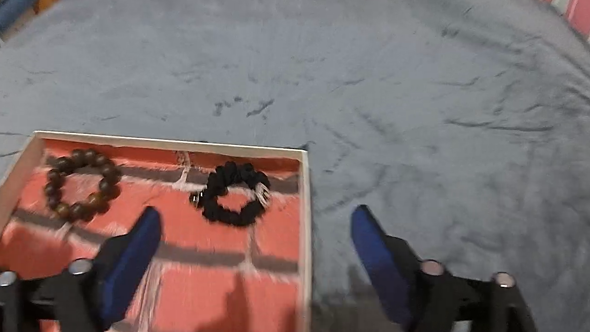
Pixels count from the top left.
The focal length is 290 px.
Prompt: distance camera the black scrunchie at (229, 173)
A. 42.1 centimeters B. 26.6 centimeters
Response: B.

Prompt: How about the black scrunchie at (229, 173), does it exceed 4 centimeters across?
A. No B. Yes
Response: B.

